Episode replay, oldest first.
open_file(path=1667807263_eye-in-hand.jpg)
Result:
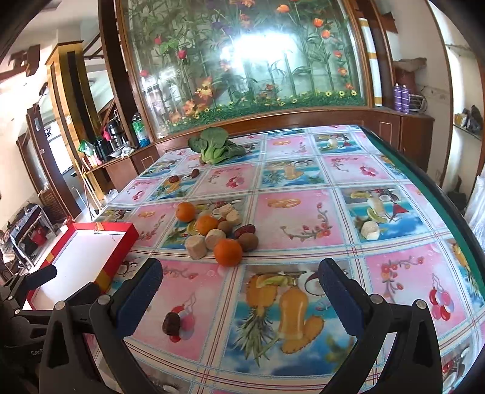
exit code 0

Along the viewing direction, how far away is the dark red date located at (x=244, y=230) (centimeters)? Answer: 24.6 cm.
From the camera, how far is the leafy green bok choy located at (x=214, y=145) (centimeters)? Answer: 49.3 cm.
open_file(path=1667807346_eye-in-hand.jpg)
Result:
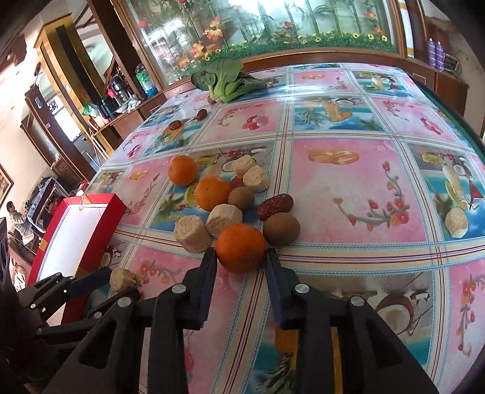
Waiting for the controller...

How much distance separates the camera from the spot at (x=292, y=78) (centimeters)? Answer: 34.8 cm.
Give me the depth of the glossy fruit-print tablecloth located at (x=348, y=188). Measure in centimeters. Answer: 14.3 cm.
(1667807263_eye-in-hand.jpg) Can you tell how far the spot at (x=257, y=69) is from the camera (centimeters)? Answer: 108.9 cm.
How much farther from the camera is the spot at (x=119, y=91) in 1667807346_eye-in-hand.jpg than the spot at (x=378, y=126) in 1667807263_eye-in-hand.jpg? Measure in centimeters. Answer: 23.1 cm.
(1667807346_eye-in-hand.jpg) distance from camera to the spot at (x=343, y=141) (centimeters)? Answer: 17.9 cm.
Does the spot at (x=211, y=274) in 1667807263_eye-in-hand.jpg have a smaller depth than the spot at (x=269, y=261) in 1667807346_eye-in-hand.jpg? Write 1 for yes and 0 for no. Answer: 0
